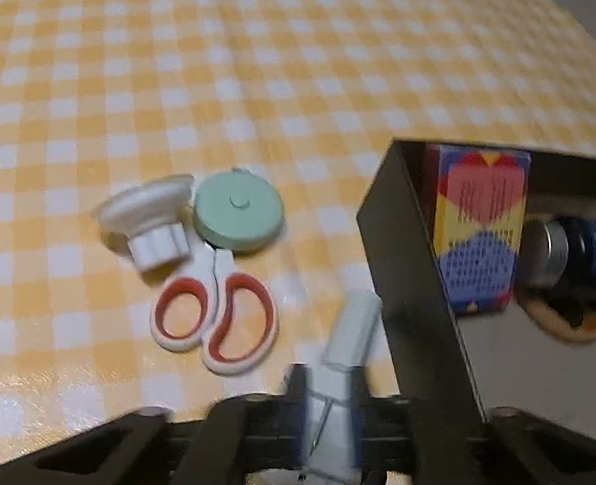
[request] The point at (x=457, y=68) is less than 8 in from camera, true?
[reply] no
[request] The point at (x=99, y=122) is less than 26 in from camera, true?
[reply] yes
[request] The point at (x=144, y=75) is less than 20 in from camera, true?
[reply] yes
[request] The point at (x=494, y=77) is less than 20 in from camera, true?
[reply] yes
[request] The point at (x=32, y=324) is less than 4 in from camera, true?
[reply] no
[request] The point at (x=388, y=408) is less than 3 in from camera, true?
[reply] no
